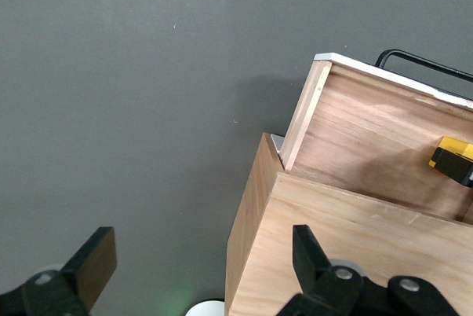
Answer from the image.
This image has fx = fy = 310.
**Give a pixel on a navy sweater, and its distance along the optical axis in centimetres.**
No navy sweater in view, so I can't say.

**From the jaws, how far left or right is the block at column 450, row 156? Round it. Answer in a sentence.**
The off-center distance of the block at column 450, row 156 from the gripper centerline is 32 centimeters to the right.

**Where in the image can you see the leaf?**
I can't see the leaf here.

